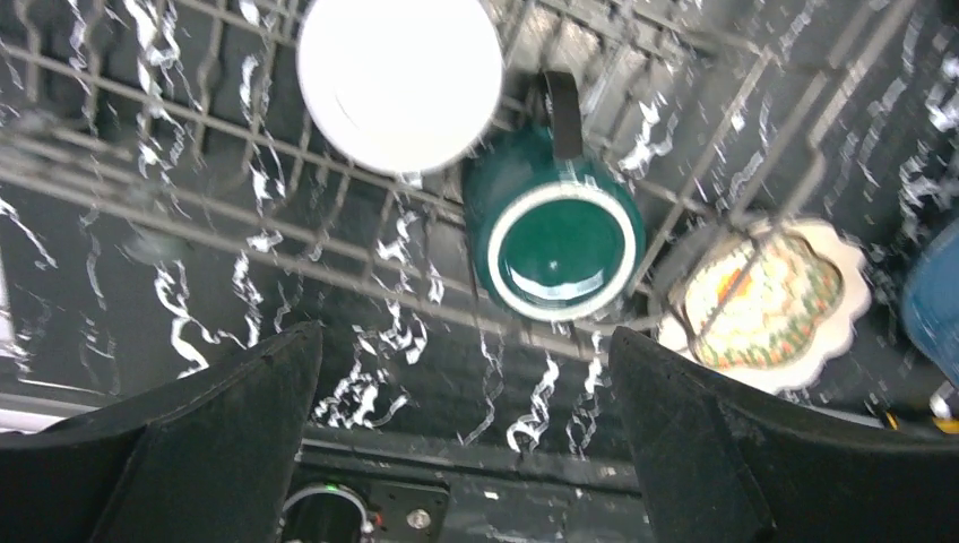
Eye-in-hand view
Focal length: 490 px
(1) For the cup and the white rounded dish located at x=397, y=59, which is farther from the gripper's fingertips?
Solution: The white rounded dish
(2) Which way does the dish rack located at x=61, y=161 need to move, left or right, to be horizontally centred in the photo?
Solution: Right
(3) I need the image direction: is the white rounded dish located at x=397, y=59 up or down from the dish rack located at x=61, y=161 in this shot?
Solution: Up
